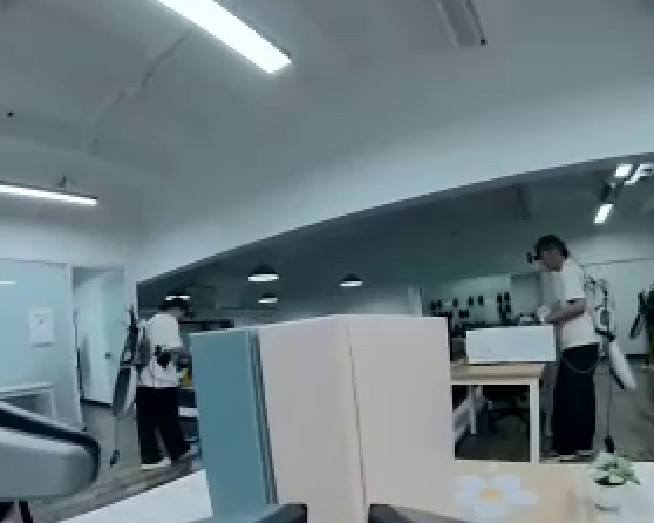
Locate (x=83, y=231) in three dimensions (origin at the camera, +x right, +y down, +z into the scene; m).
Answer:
(-3.468, -0.547, 4.596)

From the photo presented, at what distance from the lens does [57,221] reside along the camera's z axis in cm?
429.4

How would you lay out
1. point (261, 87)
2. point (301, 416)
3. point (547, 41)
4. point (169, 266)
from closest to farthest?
point (301, 416), point (547, 41), point (261, 87), point (169, 266)

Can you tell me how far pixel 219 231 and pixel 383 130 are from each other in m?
2.19

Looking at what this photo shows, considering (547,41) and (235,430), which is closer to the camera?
(235,430)

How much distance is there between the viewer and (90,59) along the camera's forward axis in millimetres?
2798

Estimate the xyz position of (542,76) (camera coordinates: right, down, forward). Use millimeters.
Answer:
(1598, -1469, 2376)

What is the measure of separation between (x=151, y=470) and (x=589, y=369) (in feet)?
11.67

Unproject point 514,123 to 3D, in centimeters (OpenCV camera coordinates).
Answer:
(138.2, -108.2, 246.8)

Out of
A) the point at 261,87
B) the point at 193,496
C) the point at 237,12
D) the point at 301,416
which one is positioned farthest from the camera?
the point at 261,87

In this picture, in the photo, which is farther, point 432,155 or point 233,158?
point 233,158

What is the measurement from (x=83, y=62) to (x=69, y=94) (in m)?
0.54

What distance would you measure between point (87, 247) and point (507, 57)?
17.792 ft

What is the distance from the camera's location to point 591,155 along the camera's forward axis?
7.005 feet

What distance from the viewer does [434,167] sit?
278.1 centimetres

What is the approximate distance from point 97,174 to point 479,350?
513.0cm

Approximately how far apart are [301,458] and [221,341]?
0.296 feet

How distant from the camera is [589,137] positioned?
2156 mm

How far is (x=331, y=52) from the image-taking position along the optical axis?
10.157 ft

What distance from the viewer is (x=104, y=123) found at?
12.134ft

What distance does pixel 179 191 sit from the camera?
468.5 cm

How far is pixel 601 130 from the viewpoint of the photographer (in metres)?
2.11

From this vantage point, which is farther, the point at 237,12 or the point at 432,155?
the point at 432,155
